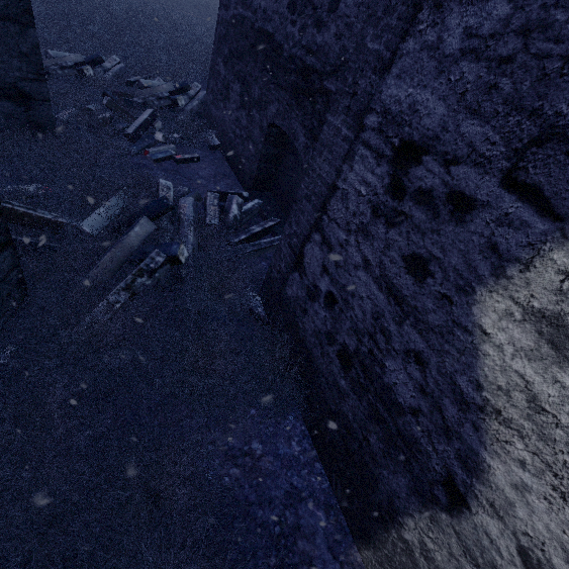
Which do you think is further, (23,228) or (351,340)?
(23,228)

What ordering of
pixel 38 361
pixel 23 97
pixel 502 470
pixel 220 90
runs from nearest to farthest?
pixel 502 470 < pixel 38 361 < pixel 23 97 < pixel 220 90

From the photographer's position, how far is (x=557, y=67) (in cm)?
132

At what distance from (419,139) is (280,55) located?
12.2 ft

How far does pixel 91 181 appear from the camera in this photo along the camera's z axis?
4202 mm

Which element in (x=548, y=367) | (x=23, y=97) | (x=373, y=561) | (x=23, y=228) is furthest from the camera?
(x=23, y=97)

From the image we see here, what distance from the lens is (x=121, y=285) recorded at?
305 centimetres

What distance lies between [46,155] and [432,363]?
5256 mm

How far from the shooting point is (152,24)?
1284 centimetres

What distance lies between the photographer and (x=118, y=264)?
10.9 ft

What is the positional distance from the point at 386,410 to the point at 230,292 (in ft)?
7.28

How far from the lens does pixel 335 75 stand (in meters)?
3.63

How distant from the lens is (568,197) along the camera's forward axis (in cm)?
132

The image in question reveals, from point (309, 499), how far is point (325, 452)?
1.25 feet

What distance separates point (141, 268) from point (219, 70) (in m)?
5.52

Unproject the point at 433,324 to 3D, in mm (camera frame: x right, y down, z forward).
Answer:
(849, 230, 1888)

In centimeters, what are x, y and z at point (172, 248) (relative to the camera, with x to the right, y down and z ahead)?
(-125, -40, 353)

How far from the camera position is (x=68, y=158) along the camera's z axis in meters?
4.24

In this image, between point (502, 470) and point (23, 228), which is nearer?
point (502, 470)

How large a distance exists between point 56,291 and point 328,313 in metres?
2.52

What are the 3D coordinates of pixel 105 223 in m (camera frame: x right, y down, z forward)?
(-2.06, -0.70, 3.63)

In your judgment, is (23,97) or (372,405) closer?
(372,405)

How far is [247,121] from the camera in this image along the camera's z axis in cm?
571
